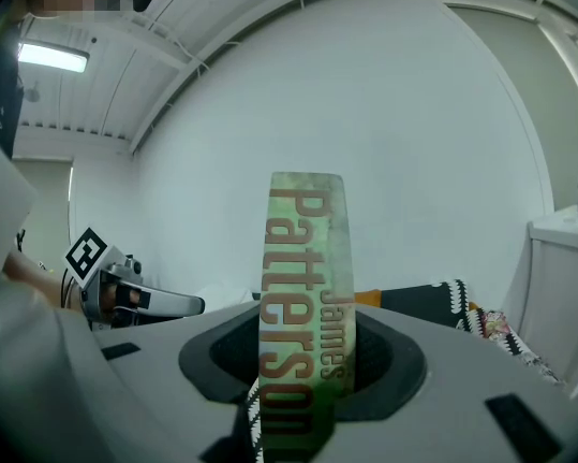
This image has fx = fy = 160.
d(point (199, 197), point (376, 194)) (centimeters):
115.9
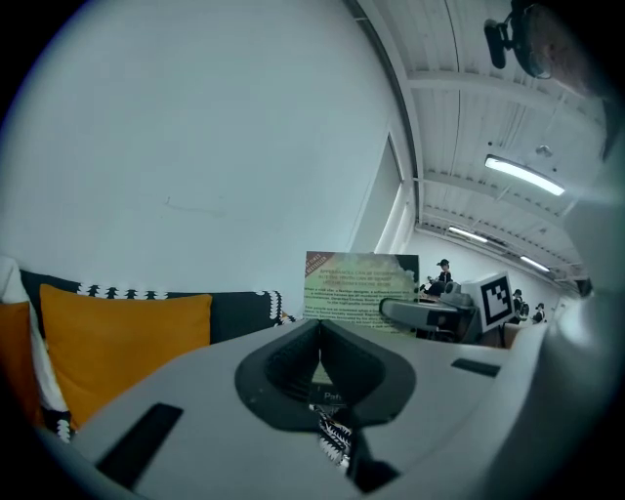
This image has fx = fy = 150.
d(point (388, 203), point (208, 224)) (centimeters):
254.5
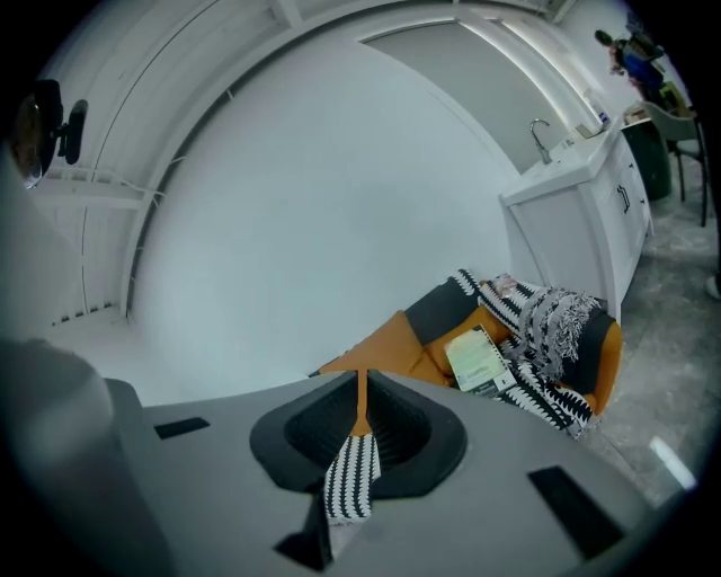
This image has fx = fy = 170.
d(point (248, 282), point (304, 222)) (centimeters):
50.3
